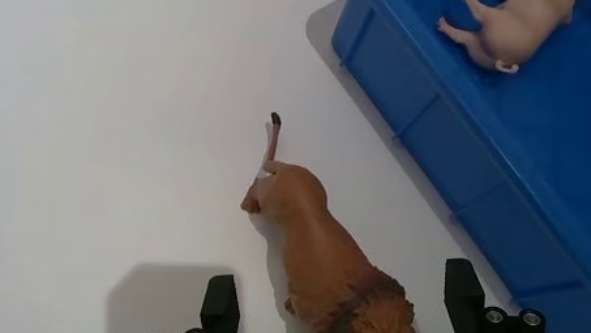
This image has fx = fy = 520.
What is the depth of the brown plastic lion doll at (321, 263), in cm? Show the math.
True span: about 3.1 cm
Endpoints: (285, 290), (354, 240)
Apparent span = sqrt((354 - 285)^2 + (290 - 240)^2) = 85 px
Distance from the camera = focal length * true span / apparent span = 520 * 3.1 / 85 = 19.0 cm
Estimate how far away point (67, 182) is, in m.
0.212
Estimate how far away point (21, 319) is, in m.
0.190
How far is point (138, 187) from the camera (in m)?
0.220
